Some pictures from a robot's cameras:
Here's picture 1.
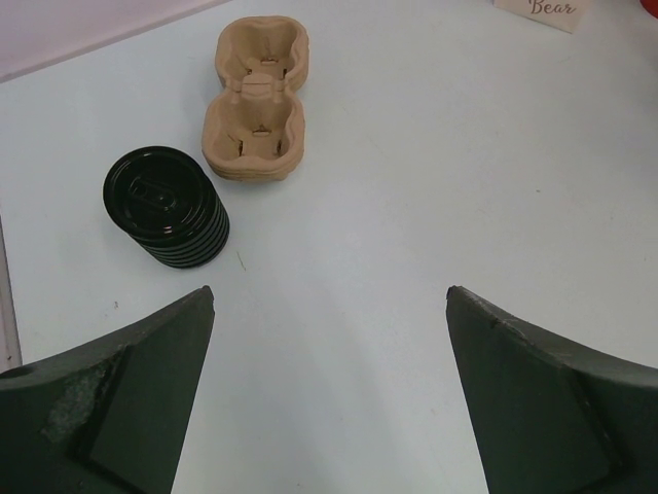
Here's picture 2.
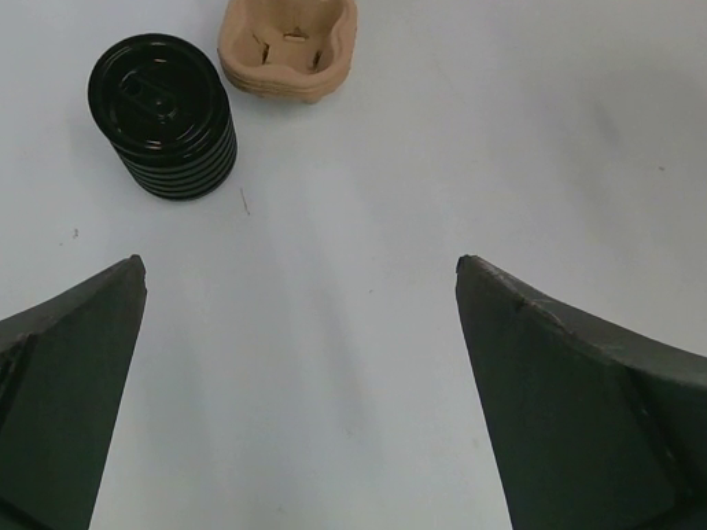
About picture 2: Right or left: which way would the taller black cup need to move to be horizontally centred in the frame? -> Right.
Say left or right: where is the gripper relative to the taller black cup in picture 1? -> Right.
